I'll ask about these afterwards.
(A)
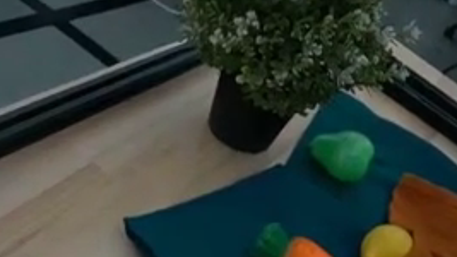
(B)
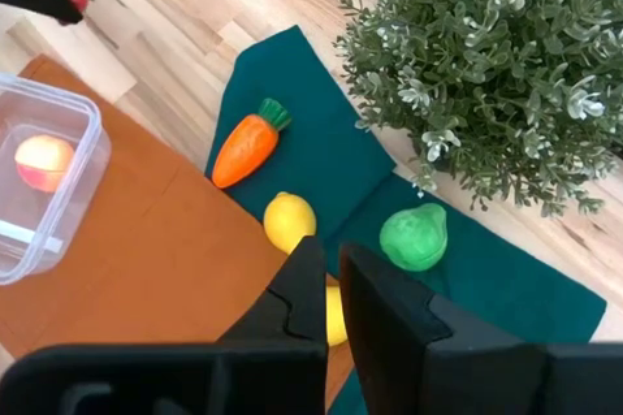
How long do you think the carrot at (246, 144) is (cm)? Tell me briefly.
At full length, the carrot at (246, 144) measures close to 9.2 cm.
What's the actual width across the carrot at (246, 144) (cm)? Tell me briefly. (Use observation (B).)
To grasp the carrot at (246, 144), the gripper must open about 3.9 cm.
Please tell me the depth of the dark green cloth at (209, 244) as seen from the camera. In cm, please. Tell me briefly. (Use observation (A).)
The distance between the lens and the dark green cloth at (209, 244) is 40.9 cm.
